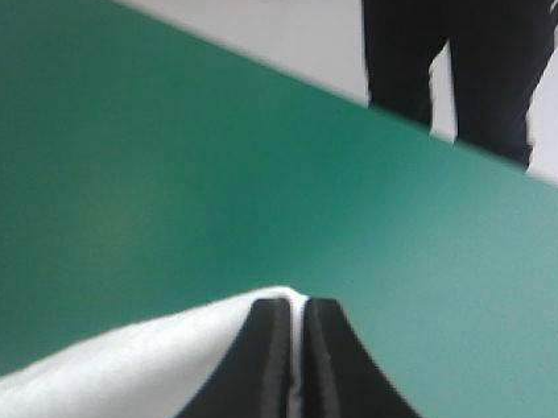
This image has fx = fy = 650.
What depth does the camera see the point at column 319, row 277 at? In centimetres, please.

62.3 cm.

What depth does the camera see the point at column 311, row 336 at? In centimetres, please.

10.3 cm.

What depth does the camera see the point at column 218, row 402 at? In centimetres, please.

8.5 cm.

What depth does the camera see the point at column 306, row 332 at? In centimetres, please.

10.5 cm.

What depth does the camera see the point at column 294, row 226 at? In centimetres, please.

65.9 cm.

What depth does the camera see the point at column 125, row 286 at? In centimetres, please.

60.2 cm.

